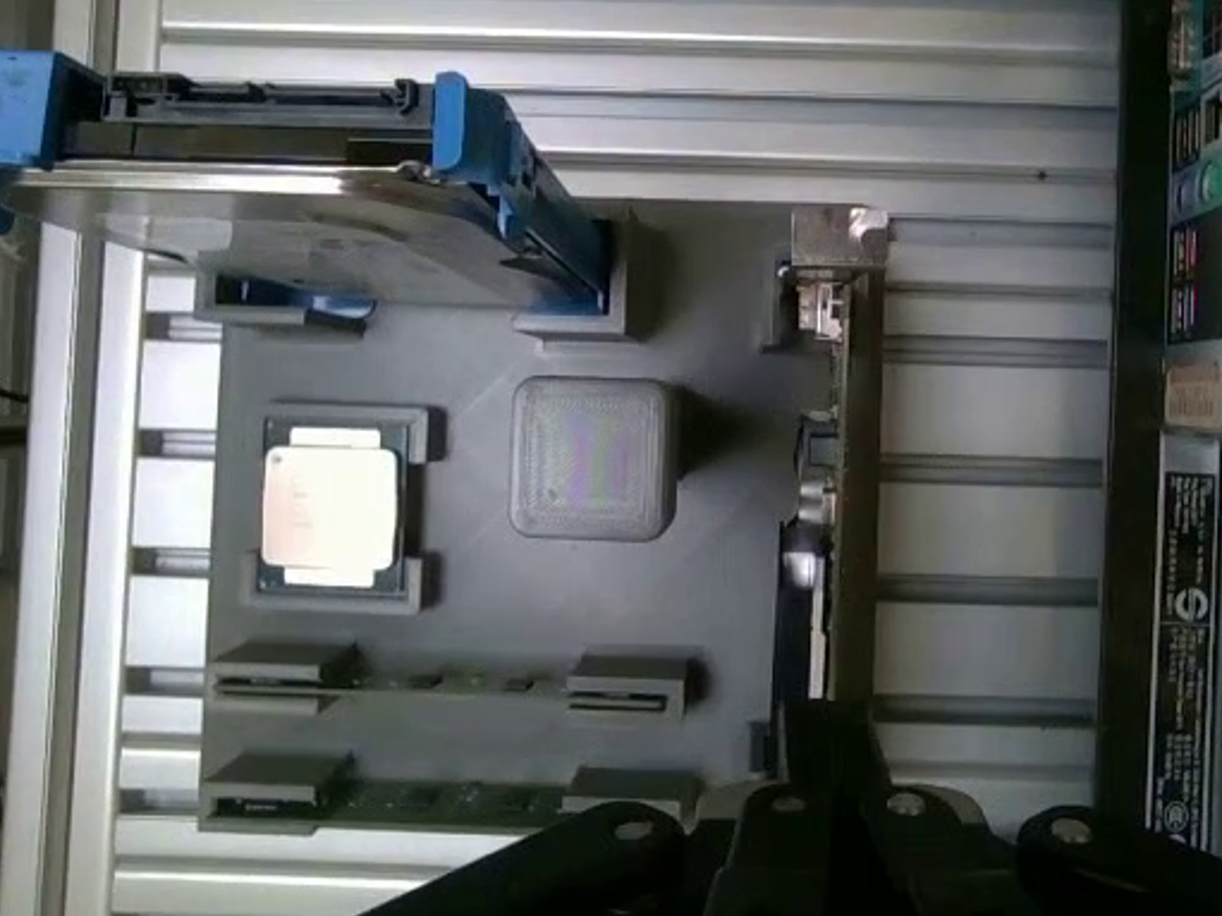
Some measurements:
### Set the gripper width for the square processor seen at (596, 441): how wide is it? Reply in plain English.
The square processor seen at (596, 441) is approximately 29 mm in width.

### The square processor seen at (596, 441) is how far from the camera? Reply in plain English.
The depth at the square processor seen at (596, 441) is 166 mm.

